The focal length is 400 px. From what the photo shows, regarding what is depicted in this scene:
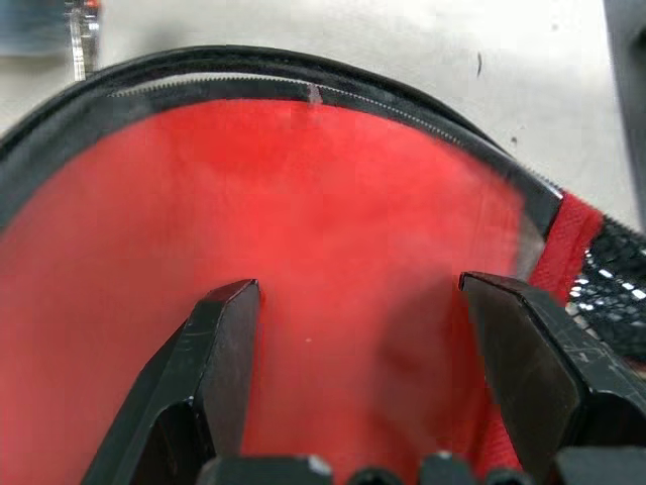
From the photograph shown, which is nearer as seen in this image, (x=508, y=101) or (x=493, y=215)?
(x=493, y=215)

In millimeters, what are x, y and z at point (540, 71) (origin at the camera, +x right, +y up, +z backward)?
(93, 74, -169)

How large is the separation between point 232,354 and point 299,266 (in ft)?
0.119

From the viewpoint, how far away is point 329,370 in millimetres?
100

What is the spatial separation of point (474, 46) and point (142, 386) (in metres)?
0.179

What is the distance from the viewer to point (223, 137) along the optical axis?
0.117 meters

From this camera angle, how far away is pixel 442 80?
16.0 centimetres

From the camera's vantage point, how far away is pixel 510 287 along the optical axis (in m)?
0.084

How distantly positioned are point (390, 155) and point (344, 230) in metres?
0.029

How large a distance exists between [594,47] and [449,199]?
12.8 cm

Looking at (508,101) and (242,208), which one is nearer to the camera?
(242,208)

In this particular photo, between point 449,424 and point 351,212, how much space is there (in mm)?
60

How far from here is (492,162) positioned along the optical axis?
12.2 cm

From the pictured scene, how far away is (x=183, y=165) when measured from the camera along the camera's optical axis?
11.3cm

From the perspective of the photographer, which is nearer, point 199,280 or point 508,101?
point 199,280

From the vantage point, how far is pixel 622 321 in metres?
0.103

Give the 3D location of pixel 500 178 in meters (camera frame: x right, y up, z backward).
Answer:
(0.053, 0.020, -0.120)

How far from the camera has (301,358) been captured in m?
0.101

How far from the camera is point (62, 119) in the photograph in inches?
4.25

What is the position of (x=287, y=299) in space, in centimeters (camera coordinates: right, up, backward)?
(-0.9, -1.4, -10.6)

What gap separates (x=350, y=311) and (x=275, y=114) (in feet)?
0.205
